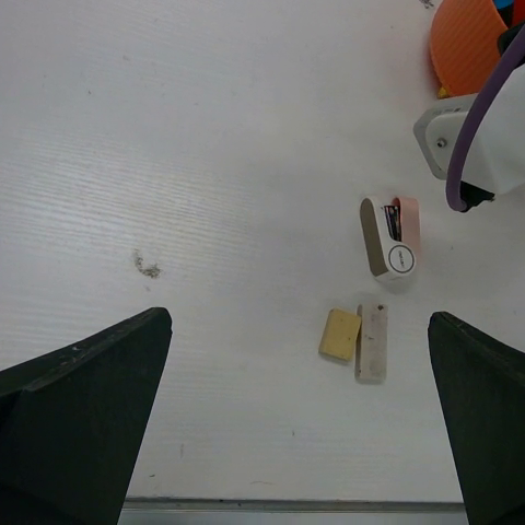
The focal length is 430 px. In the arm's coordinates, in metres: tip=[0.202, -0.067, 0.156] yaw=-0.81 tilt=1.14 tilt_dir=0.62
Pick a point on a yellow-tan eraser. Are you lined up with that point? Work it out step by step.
Yellow-tan eraser: pixel (339, 334)
Going straight down, the gripper lands at: (240, 343)
Error right in the picture ≈ 0.066 m
Error up in the picture ≈ 0.007 m
Picture right, in the arm's axes = (cos(yaw), sin(yaw)) = (cos(-0.81), sin(-0.81)) = (0.689, -0.724)
Picture up, in the arm's axes = (-sin(yaw), cos(yaw)) = (0.724, 0.689)
Move = error right × picture right + error up × picture up = 0.066 × (0.689, -0.724) + 0.007 × (0.724, 0.689) = (0.051, -0.043) m
Goal = tip + move = (0.202, -0.067) + (0.051, -0.043) = (0.253, -0.110) m
Distance to move = √(0.051² + (-0.043)²) = 0.067 m
Lined up (within 0.02 m)? 0.067 ≥ 0.02, so no
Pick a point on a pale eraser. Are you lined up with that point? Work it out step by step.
Pale eraser: pixel (372, 342)
Going straight down, the gripper lands at: (240, 343)
Error right in the picture ≈ 0.091 m
Error up in the picture ≈ 0.002 m
Picture right, in the arm's axes = (cos(yaw), sin(yaw)) = (cos(-0.81), sin(-0.81)) = (0.689, -0.724)
Picture up, in the arm's axes = (-sin(yaw), cos(yaw)) = (0.724, 0.689)
Move = error right × picture right + error up × picture up = 0.091 × (0.689, -0.724) + 0.002 × (0.724, 0.689) = (0.064, -0.065) m
Goal = tip + move = (0.202, -0.067) + (0.064, -0.065) = (0.266, -0.132) m
Distance to move = √(0.064² + (-0.065)²) = 0.091 m
Lined up (within 0.02 m)? 0.091 ≥ 0.02, so no
